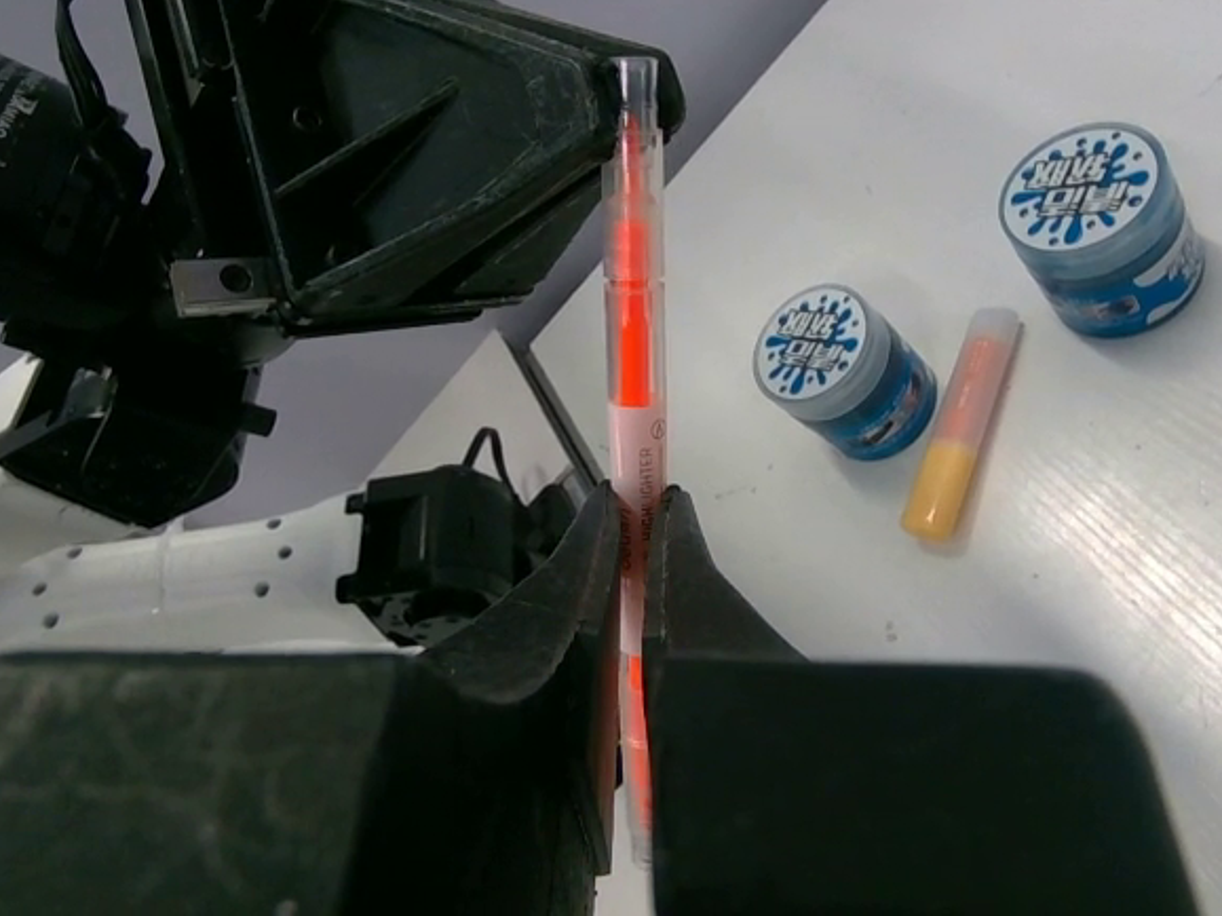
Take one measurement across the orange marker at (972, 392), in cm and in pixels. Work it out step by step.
Physical size: about 11.7 cm
Endpoints: (923, 539), (1000, 309)
Size in the image = sqrt((1000 - 923)^2 + (539 - 309)^2) = 243 px
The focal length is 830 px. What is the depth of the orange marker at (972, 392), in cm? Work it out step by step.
Distance = focal length * physical size / size in the image = 830 * 11.7 / 243 = 40.0 cm
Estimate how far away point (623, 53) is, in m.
0.13
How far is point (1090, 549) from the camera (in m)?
0.33
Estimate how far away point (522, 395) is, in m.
0.64
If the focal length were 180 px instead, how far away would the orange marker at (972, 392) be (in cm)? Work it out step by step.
Distance = focal length * physical size / size in the image = 180 * 11.7 / 243 = 8.7 cm
